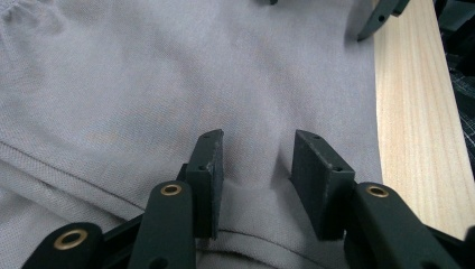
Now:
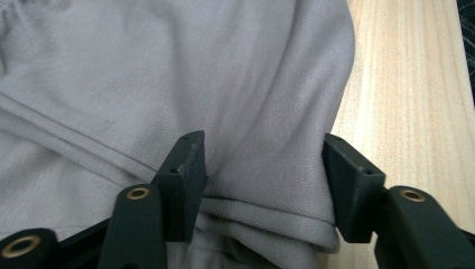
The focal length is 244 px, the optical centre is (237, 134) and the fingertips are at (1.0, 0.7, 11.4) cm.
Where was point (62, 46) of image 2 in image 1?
[49, 73]
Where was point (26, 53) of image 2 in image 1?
[5, 77]
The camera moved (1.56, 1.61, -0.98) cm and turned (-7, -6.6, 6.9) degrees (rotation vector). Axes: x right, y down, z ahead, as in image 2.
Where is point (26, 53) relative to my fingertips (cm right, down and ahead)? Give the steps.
Match in image 1: (5, 77)
Lens distortion: small
Corrected for the turn = (5, 77) rotated by (7, 6.6, -6.9) degrees = (42, 77)
Shift in y = 77 - 53 = 24 px
Pixels from centre = 77 - 134 = -57 px
Depth = (focal length × move down - pixels from centre × move ahead) / shift = (244 × 1.61 - (-57) × (-0.98)) / 24 = (392.84 - 55.86) / 24 = 336.98 / 24 = 14.0 cm
Right of the camera ≈ -12.3 cm
Down from the camera ≈ -4.7 cm
From the fingertips = (right, down, depth) - fingertips = (-12.3, -4.7, 14.0) - (1.0, 0.7, 11.4) = (-13.3, -5.4, 2.6) cm
Between the fingers? no
